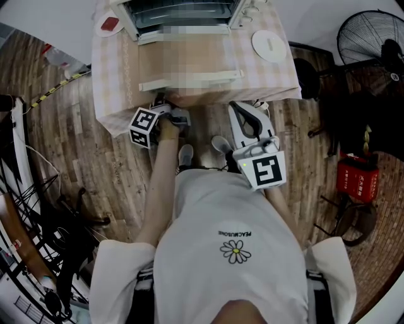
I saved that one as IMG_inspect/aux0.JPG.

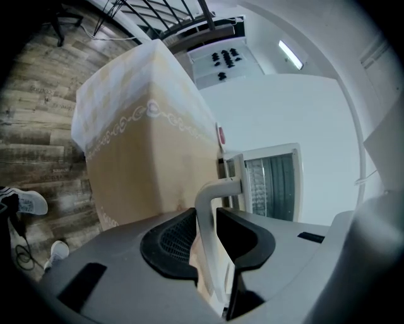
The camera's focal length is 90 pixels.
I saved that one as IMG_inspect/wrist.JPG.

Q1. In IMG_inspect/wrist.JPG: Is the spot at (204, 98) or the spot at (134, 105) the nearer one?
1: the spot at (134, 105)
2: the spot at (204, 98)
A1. 1

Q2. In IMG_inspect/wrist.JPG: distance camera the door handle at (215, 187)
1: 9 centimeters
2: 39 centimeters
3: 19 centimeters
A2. 1

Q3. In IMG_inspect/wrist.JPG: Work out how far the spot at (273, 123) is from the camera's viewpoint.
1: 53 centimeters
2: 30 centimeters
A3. 1

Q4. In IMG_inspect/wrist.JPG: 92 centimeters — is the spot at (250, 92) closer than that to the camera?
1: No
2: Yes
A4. 2

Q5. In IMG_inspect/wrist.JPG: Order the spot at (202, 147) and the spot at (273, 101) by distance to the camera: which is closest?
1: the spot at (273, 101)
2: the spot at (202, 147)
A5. 2

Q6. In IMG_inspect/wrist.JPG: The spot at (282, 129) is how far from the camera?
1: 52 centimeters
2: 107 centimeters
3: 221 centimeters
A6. 1

